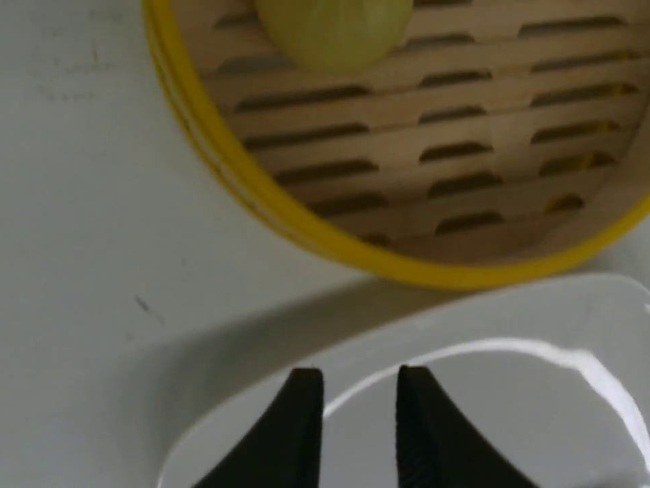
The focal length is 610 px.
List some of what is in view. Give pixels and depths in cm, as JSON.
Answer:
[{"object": "bamboo steamer basket", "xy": [443, 274], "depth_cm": 20.6}, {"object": "white plate", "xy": [510, 407], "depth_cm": 27.4}]

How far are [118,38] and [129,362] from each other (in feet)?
0.42

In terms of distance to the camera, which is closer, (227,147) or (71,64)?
(227,147)

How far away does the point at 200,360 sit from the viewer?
0.830 ft

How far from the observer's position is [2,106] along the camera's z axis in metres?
0.23

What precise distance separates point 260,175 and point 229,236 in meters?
0.06

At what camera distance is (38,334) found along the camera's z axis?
240 millimetres

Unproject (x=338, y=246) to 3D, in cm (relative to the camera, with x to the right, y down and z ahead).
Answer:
(0.5, 0.1, 20.0)

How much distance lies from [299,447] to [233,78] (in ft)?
0.52

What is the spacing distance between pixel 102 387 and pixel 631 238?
0.817ft

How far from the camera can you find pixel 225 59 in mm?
215

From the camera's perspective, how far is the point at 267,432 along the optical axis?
0.09 metres

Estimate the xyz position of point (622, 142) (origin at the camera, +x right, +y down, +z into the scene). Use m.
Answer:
(0.124, -0.042, 0.255)

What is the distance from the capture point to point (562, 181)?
0.834 ft

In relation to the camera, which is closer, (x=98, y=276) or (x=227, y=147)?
(x=227, y=147)

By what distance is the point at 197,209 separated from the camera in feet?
0.82

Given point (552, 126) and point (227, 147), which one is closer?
point (227, 147)

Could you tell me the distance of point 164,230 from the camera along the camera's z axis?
0.25m
